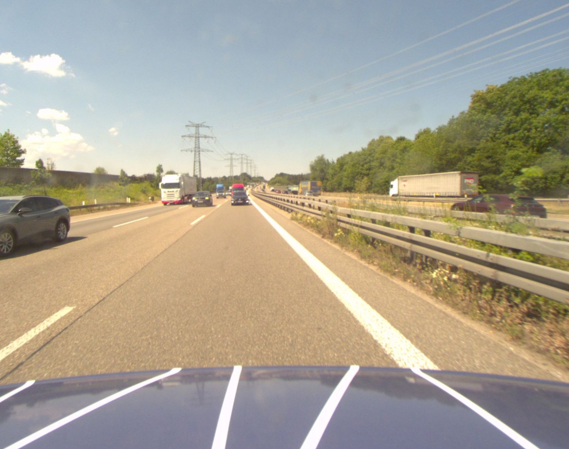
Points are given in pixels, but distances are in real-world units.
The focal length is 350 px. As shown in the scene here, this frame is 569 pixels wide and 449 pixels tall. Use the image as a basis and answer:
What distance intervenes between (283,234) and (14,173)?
149ft

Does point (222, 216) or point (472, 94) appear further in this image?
point (472, 94)

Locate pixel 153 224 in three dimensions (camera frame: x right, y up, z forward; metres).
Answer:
(-6.97, 0.01, 17.36)

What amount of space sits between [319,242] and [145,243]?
222 inches

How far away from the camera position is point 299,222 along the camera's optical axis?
16571mm

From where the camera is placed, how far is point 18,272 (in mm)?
7048

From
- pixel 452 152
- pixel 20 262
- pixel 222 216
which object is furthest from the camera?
pixel 452 152

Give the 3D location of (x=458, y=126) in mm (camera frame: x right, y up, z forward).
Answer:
(27768, 16324, 59897)

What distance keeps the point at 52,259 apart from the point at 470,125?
63.2m

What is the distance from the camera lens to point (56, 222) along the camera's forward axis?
34.5 feet

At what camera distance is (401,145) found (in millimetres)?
78779

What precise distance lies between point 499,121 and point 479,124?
2716 mm

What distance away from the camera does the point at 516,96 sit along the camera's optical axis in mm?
54907

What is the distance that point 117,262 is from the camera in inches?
319

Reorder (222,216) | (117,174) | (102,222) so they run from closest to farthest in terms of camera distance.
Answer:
(102,222) → (222,216) → (117,174)

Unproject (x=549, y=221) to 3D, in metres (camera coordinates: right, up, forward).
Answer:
(10.00, 0.22, 14.94)

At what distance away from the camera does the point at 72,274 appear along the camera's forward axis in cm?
696

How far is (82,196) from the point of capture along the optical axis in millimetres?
49829

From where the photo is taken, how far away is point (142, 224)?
17.4 m

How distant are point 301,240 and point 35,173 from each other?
45.2 m

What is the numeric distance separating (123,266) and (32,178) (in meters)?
48.2

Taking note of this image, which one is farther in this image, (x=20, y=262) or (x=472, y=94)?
(x=472, y=94)

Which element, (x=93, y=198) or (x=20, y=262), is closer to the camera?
(x=20, y=262)
